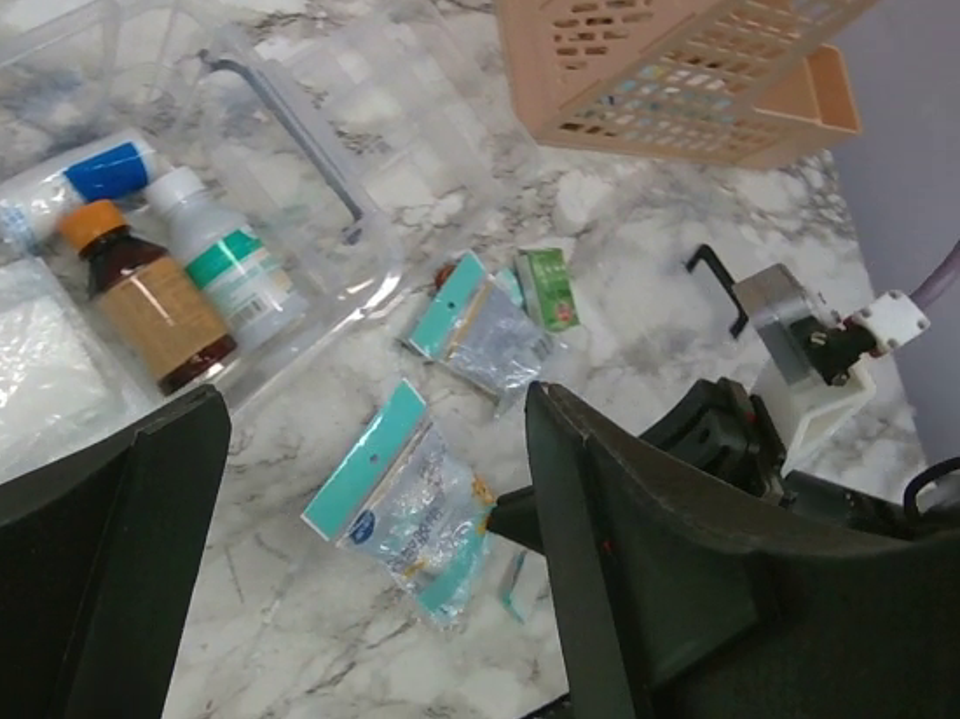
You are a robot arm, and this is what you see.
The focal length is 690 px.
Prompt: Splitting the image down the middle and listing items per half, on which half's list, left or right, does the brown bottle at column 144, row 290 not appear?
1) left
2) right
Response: 2)

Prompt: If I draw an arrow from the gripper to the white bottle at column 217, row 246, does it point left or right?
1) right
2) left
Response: 2)

